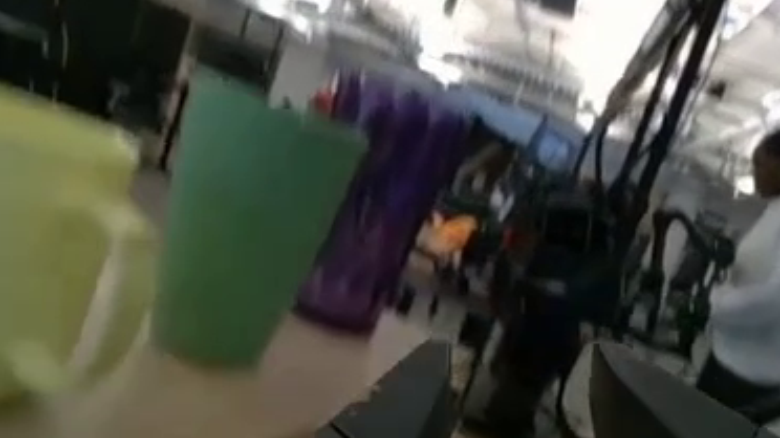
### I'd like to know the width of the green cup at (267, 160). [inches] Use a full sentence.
A gripper closing on the green cup at (267, 160) needs an opening of about 2.7 inches.

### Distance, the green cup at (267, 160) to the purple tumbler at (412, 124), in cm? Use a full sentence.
Between the green cup at (267, 160) and the purple tumbler at (412, 124), the distance is 15.0 centimeters.

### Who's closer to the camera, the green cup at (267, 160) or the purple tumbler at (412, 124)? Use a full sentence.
In the depth comparison of the green cup at (267, 160) and the purple tumbler at (412, 124), the closer one is the green cup.

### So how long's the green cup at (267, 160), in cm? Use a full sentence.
Tip to tip, the green cup at (267, 160) measures about 12.4 centimeters.

